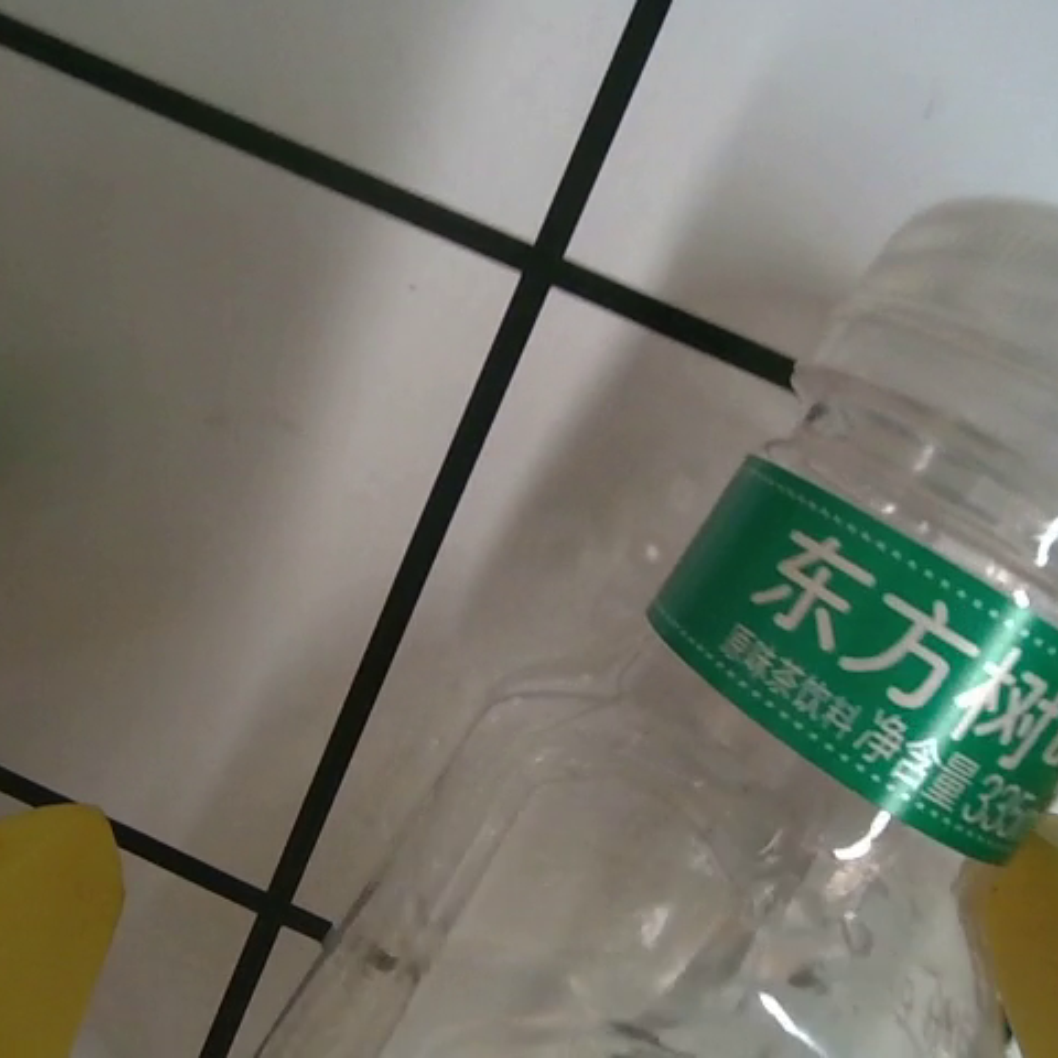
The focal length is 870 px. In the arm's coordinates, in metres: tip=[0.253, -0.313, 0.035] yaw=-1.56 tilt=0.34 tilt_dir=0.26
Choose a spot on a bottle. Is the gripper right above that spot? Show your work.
Bottle: at (1056, 439)
Where the gripper would land: (560, 758)
Gap right in the image ≈ 0.039 m
Gap up in the image ≈ 0.045 m
Image right, in the arm's axes = (cos(yaw), sin(yaw)) = (cos(-1.56), sin(-1.56)) = (0.011, -1.000)
Image up, in the arm's axes = (-sin(yaw), cos(yaw)) = (1.000, 0.011)
Move = gap right · image right + gap up · image up = 0.039 · (0.011, -1.000) + 0.045 · (1.000, 0.011) = (0.045, -0.039) m
Goal = tip + move = (0.253, -0.313) + (0.045, -0.039) = (0.298, -0.352) m
Length of the move = √(0.045² + (-0.039)²) = 0.060 m
Lined up (within 0.02 m)? 0.060 ≥ 0.02, so no
